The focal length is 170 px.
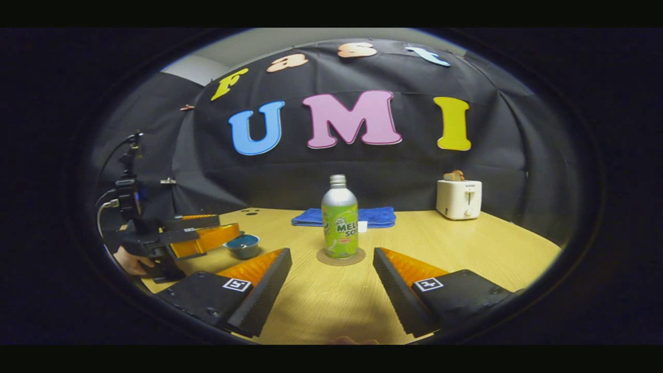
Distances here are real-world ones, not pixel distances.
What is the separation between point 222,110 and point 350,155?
755mm

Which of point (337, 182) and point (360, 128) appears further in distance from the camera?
point (360, 128)

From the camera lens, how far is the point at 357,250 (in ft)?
1.13

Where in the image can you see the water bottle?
(340, 217)

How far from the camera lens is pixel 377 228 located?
47.5cm

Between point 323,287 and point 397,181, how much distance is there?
531mm

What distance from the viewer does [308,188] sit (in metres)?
0.72

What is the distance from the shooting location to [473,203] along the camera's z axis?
0.40 meters

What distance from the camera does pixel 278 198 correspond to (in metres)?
0.78

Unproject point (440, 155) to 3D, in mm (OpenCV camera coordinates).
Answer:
(430, -207, 528)

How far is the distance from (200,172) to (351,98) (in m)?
0.85

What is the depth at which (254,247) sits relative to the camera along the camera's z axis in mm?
314

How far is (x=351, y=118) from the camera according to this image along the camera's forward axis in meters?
0.57

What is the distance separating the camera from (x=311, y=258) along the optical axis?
0.33 meters

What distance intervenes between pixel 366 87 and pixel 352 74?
98 millimetres

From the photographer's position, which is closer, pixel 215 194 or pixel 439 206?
pixel 439 206

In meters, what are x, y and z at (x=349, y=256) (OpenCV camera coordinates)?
(0.042, 0.117, 0.311)

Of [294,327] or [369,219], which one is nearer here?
[294,327]
